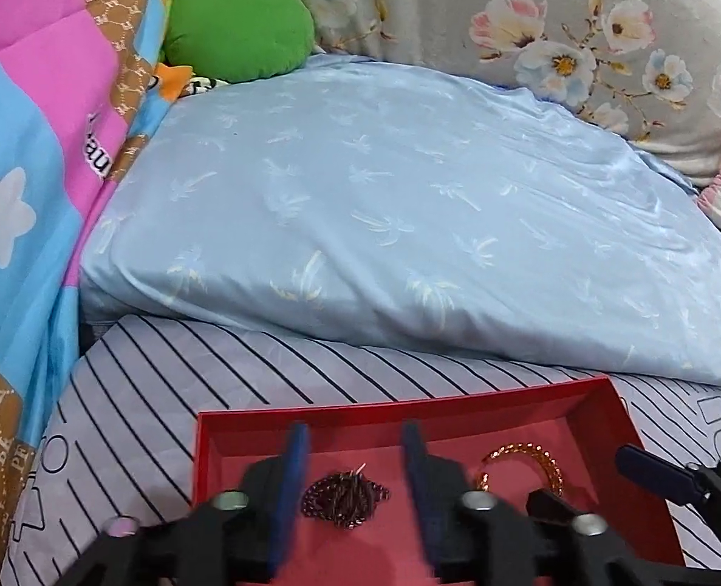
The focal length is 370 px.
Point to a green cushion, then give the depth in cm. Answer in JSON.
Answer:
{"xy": [239, 30], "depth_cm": 56.4}

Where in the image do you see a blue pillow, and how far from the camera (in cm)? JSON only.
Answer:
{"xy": [415, 230], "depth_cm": 29.5}

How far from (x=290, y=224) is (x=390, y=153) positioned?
0.621 feet

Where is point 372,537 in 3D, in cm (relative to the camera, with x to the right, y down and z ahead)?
(0.6, 12.2, 15.9)

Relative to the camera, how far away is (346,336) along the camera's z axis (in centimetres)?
24.8

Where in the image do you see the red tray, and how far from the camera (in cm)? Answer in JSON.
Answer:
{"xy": [415, 409], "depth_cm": 17.3}

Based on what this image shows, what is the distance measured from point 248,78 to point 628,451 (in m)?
0.779

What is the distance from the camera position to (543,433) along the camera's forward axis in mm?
213

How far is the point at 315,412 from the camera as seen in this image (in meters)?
0.160

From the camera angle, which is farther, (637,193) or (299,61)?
(299,61)

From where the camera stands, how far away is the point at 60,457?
0.155 m

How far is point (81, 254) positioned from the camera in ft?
0.749

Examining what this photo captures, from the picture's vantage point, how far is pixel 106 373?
0.204 m

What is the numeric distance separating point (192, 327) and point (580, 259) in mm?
344

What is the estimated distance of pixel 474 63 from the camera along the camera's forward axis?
0.780 m

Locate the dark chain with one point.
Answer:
[345, 494]

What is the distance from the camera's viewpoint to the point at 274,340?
0.795ft

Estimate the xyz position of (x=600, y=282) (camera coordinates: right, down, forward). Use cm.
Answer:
(22.5, -1.6, 30.0)

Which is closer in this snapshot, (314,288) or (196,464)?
(196,464)

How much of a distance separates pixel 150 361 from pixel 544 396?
0.249 m
